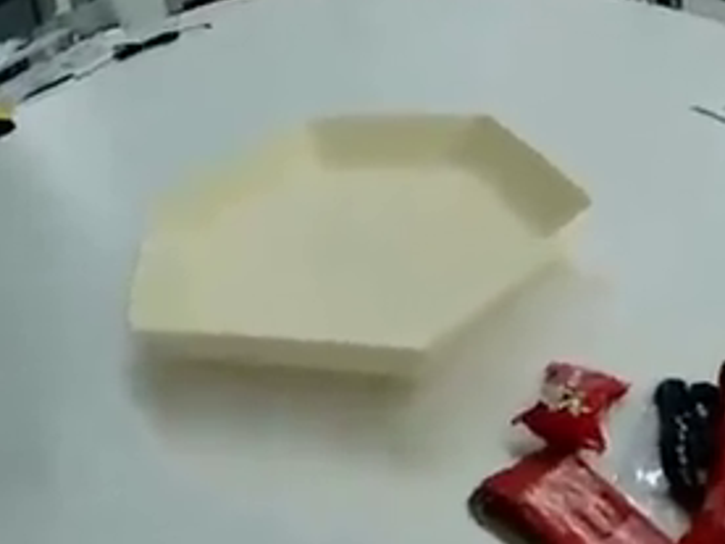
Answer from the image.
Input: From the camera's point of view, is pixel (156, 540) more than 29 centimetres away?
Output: no
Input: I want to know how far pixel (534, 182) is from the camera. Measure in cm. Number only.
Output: 26
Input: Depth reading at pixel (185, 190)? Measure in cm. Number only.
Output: 30
